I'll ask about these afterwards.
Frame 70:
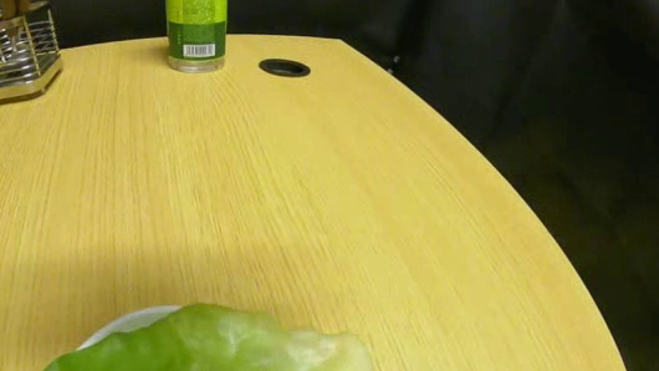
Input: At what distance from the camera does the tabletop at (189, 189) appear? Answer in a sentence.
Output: From the viewpoint of this photo, the tabletop at (189, 189) is 0.246 m away.
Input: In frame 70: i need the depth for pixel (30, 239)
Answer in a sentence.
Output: Pixel (30, 239) lies at roughly 0.186 m from the camera.
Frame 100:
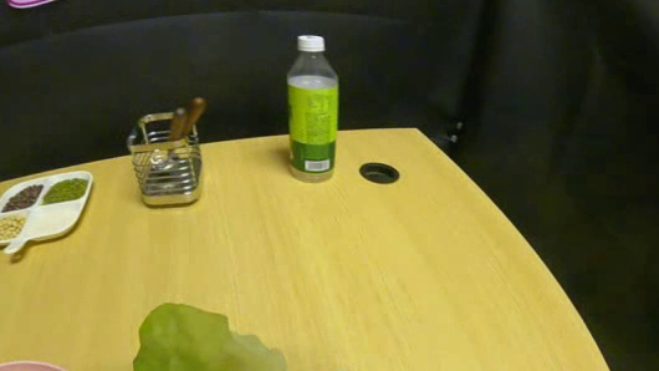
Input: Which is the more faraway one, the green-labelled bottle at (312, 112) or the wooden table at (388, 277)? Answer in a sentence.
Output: Comparing the green-labelled bottle at (312, 112) with the wooden table at (388, 277), the object at greater depth is the green-labelled bottle.
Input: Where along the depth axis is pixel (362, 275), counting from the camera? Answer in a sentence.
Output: Pixel (362, 275) has a depth from the camera of 0.403 m.
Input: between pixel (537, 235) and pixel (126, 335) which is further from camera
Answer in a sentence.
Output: Of pixel (537, 235) and pixel (126, 335), the more distant from the viewpoint is pixel (537, 235).
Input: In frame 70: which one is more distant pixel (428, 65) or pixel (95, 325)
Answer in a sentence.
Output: As for pixel (428, 65) and pixel (95, 325), the farther away is pixel (428, 65).
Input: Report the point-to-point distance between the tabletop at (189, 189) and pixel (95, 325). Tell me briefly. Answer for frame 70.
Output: Straight-line distance, the tabletop at (189, 189) to pixel (95, 325): 0.118 m.
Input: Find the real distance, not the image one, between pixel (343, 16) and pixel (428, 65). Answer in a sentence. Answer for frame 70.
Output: Pixel (343, 16) and pixel (428, 65) are 0.205 m apart.
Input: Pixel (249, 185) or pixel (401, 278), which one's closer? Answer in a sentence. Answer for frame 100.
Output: Between pixel (401, 278) and pixel (249, 185), the lens is nearest to pixel (401, 278).
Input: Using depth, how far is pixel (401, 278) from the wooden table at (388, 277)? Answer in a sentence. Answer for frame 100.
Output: distance from pixel (401, 278) to the wooden table at (388, 277) is roughly 0.014 m
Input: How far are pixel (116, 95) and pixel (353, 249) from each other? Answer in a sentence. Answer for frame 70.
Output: In the real scene, pixel (116, 95) and pixel (353, 249) are separated by 0.282 m, point to point.
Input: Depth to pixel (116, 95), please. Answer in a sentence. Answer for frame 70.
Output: The camera's distance to pixel (116, 95) comes out to 0.348 m.
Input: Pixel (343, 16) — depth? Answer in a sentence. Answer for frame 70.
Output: The distance between the lens and pixel (343, 16) is 0.746 m.
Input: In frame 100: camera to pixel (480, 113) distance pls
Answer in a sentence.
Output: The z-distance from the camera to pixel (480, 113) is 0.936 m.
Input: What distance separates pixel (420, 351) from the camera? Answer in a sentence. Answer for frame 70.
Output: From the lens, pixel (420, 351) is about 0.183 m away.
